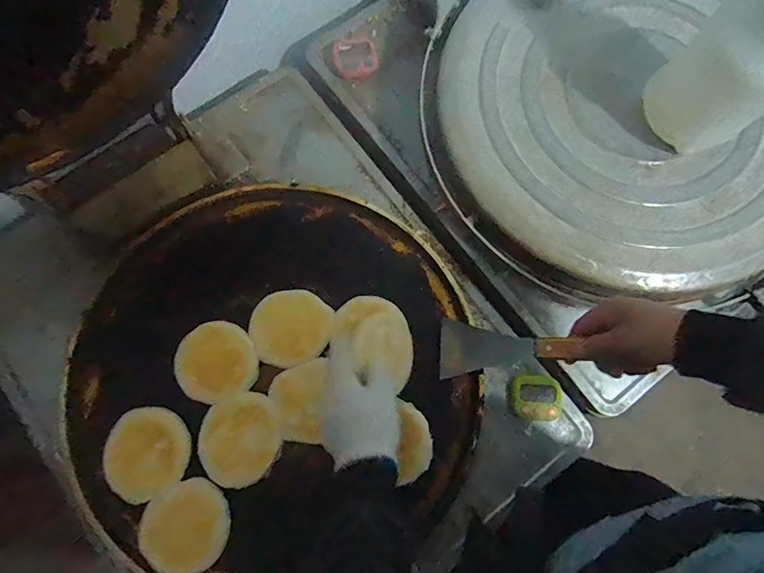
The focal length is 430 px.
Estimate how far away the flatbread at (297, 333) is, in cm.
59.4
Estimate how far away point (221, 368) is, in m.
0.572
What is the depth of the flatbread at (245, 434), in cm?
56.2
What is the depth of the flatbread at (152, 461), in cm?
54.2
